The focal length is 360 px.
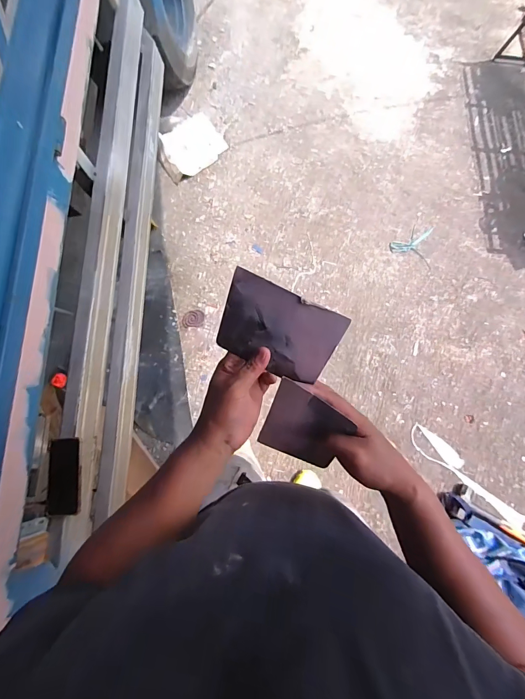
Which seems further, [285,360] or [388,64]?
[388,64]

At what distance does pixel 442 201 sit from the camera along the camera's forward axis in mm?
1810

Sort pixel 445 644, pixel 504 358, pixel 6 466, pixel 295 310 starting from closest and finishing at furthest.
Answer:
pixel 445 644, pixel 295 310, pixel 6 466, pixel 504 358

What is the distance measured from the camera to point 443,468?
4.814ft

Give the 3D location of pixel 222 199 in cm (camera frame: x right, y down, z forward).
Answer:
(-20.5, -78.3, 186.6)

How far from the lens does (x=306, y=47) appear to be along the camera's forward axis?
2050mm

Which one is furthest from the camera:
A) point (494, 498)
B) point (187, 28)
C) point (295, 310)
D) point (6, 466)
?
point (187, 28)

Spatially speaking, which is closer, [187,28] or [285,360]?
[285,360]

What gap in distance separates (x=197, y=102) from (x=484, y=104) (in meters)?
1.571

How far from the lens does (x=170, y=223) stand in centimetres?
186.6

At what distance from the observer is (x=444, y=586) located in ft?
1.257

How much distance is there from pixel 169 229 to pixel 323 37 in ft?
4.721

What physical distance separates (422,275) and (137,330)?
4.327ft

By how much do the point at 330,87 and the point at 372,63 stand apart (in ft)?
0.954

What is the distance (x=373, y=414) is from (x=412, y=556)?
1178 millimetres

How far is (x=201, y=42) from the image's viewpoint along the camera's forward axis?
6.871ft

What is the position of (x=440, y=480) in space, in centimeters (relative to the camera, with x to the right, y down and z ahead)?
(72.4, 53.2, 146.2)

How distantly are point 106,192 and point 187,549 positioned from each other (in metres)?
1.004

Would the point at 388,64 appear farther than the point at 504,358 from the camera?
Yes

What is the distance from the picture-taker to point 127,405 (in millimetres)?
1110

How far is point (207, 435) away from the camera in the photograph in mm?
404

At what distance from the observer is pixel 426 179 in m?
1.833

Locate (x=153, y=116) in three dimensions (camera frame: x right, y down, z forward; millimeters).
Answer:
(-407, -870, 1338)
